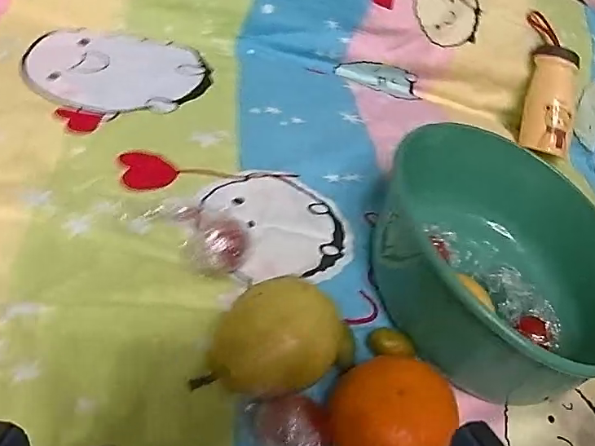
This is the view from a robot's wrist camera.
(1) Distance from camera: which is greater, the green bowl or the yellow fruit located at column 282, row 333? Reply in plain English.
Solution: Probably the green bowl.
(2) the yellow fruit located at column 282, row 333, width
Reply in plain English.
Solution: Just about 2.2 inches.
